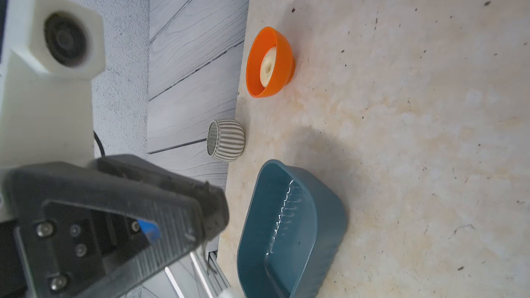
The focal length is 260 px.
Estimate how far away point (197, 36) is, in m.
0.600
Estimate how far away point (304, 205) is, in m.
0.417
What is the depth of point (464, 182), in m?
0.228
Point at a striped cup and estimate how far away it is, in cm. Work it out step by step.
Location: (225, 135)
Opposite edges: (225, 119), (225, 161)
Span in pixels = 161 − 119 = 42 px
Real span ≈ 9.1 cm
Distance from the camera = focal length × real span / span in pixels = 260 × 9.1 / 42 = 56.3 cm
